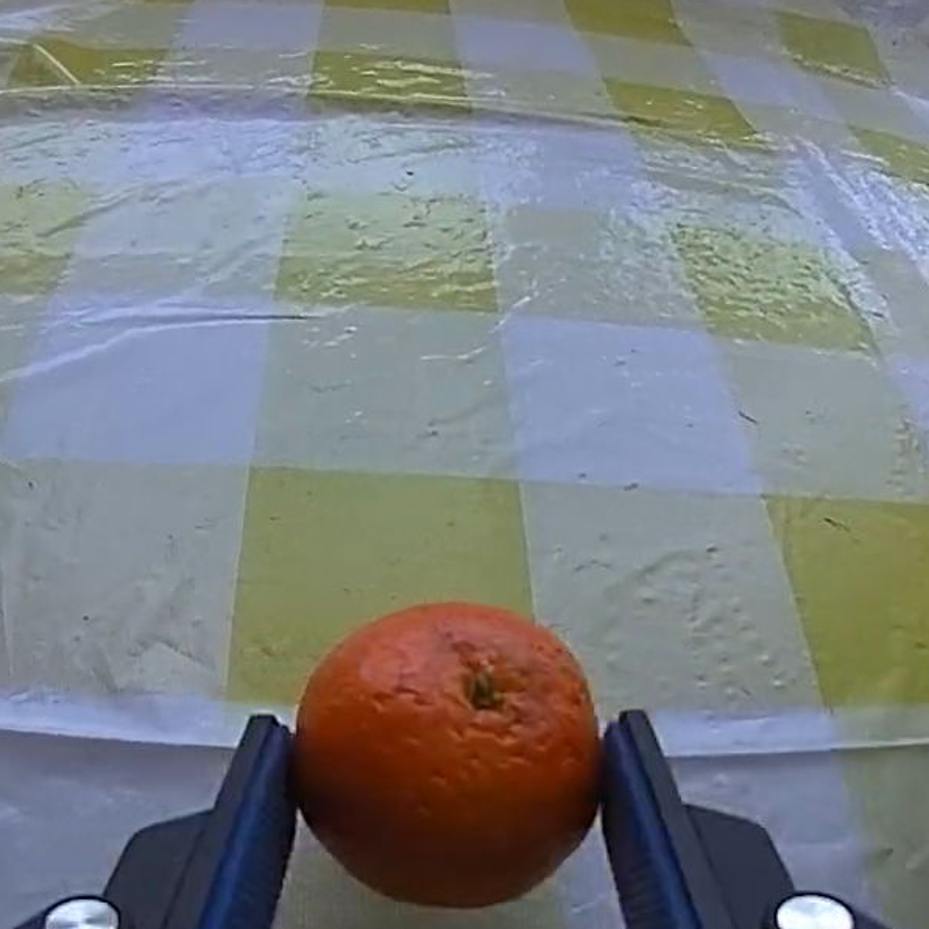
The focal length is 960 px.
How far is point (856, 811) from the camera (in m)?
0.162
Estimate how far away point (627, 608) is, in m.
0.186
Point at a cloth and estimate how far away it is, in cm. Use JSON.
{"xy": [393, 353], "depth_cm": 22.7}
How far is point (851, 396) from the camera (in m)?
0.241
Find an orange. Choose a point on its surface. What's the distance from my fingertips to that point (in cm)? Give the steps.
Where the fingertips would meet: at (450, 757), depth ~ 13.1 cm
Orange: at (448, 753), depth ~ 10.8 cm
Forward = object depth - fingertip depth = 10.8 - 13.1 = -2.3 cm
Right of the fingertips ~ 0.0 cm
Down from the fingertips ~ -0.7 cm
Distance = sqrt(forward**2 + right**2 + down**2) = sqrt((-2.3)**2 + 0.0**2 + (-0.7)**2) = 2.4 cm
